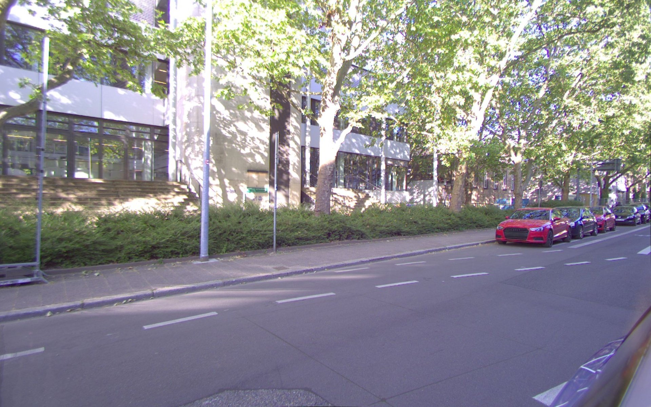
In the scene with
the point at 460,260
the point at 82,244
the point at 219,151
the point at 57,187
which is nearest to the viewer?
the point at 82,244

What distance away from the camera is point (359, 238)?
11.8m

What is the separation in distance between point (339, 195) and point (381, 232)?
9.25 metres

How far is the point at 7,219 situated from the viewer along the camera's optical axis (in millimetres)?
6655

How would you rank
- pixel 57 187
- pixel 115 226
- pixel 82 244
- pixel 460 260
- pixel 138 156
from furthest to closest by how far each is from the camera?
pixel 138 156 > pixel 57 187 > pixel 460 260 > pixel 115 226 > pixel 82 244

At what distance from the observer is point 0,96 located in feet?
49.8

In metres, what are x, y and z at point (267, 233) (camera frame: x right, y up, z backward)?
(-1.50, -0.92, -9.45)

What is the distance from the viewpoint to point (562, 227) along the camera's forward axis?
12.9 metres

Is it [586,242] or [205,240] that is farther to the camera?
[586,242]

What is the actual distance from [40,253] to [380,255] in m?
7.53

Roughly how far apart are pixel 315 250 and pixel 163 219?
422 centimetres

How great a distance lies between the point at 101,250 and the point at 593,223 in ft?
65.1

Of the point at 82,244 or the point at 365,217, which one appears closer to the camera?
the point at 82,244

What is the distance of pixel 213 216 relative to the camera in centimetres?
999

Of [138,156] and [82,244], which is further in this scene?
[138,156]

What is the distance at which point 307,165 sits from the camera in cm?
2144

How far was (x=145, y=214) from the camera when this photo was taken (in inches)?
338

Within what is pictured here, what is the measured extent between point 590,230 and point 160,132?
24525 millimetres

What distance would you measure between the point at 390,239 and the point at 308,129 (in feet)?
36.9

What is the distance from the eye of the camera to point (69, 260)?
6642 millimetres

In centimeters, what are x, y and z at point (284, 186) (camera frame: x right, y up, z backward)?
(-209, 72, -1918)

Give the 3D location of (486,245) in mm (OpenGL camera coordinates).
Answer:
(6019, -1620, -12256)

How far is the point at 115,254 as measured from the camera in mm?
7160
